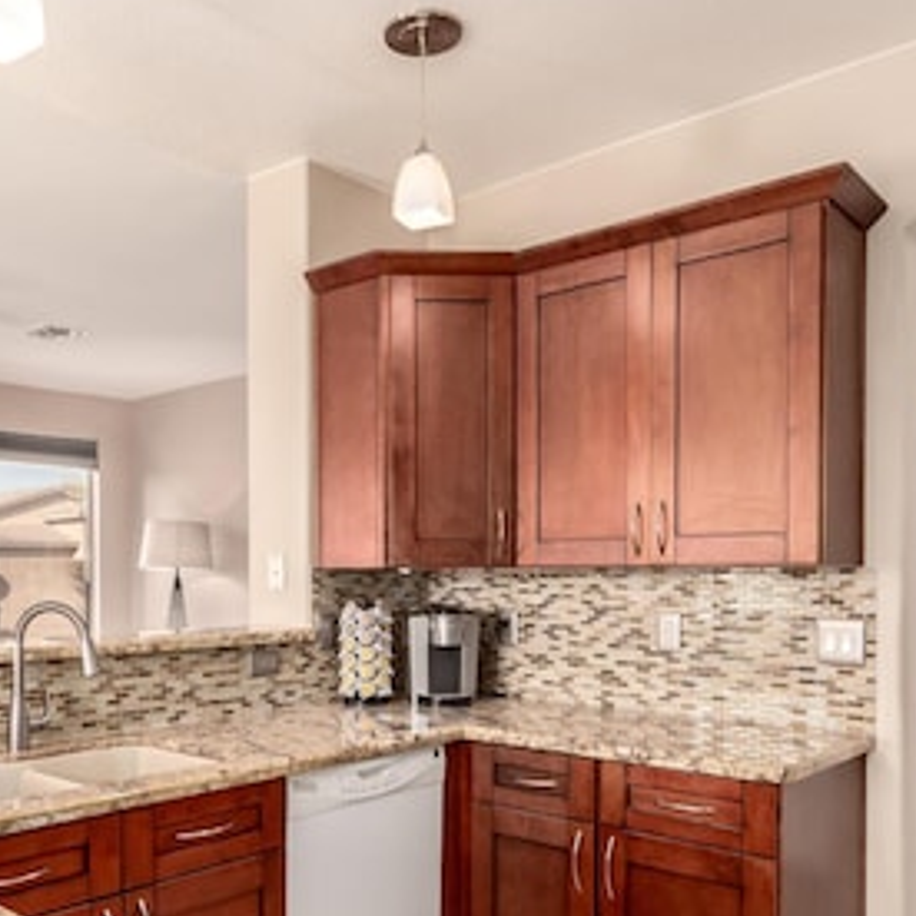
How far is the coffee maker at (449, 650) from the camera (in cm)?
308.4
